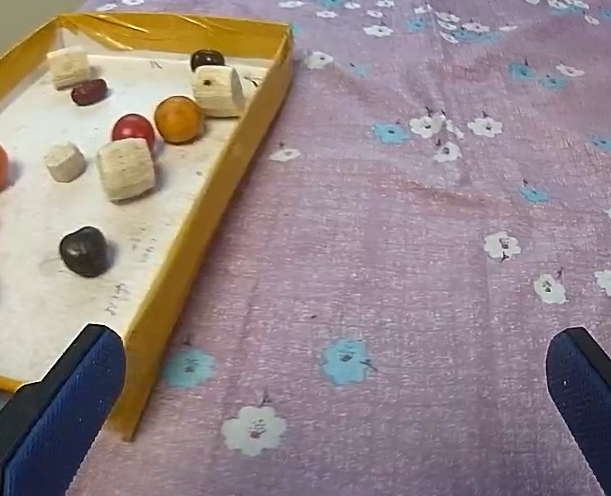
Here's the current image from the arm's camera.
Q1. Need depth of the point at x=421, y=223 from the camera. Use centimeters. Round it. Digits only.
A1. 27

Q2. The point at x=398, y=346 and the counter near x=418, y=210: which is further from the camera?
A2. counter near x=418, y=210

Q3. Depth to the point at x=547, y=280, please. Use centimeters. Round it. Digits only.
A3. 24

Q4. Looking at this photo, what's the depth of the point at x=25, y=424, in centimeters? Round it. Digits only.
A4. 7

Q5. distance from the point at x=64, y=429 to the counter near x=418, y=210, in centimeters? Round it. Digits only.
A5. 23

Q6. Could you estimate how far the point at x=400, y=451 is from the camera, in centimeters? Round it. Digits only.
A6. 19

